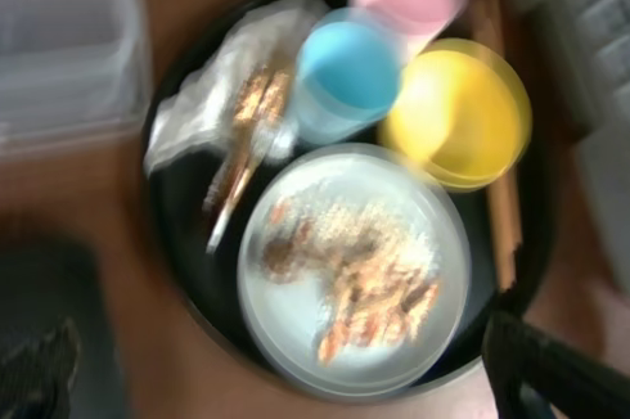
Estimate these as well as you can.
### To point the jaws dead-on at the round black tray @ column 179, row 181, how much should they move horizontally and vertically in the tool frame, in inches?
3.3 inches to the left; 2.7 inches down

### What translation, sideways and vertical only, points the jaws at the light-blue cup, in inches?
2.0 inches to the right; 0.5 inches up

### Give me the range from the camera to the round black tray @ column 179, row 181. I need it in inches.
approx. 13.0 inches

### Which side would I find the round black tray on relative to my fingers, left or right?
left

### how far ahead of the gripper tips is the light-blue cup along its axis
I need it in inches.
approx. 10.9 inches

